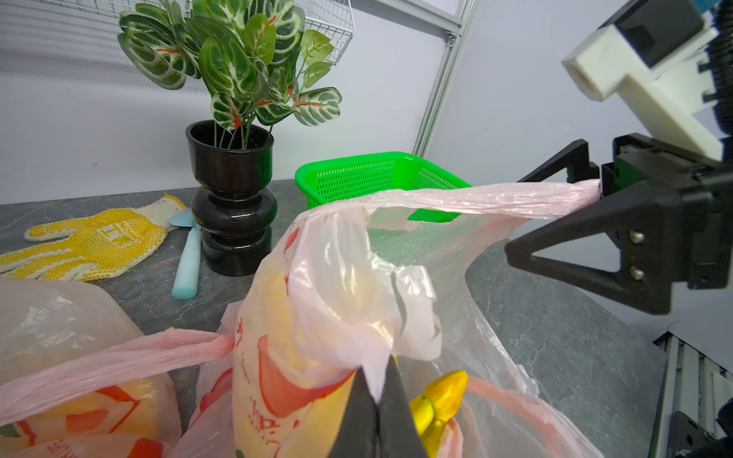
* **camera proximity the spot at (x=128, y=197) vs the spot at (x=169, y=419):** The spot at (x=169, y=419)
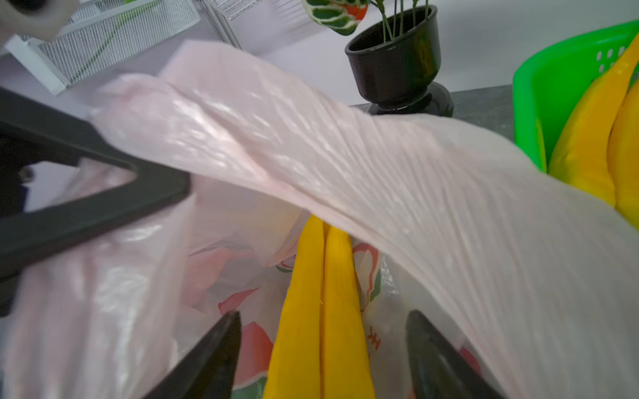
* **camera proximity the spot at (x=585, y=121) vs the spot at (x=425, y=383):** The spot at (x=425, y=383)
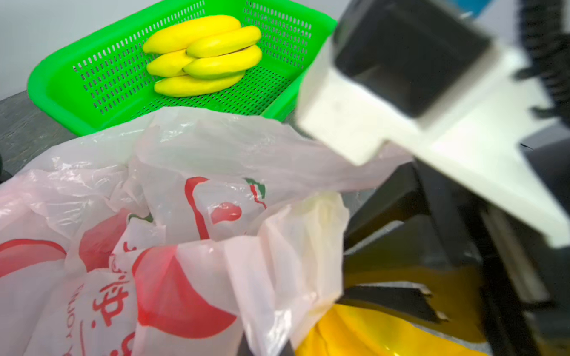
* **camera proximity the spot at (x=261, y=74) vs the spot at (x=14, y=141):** The spot at (x=14, y=141)
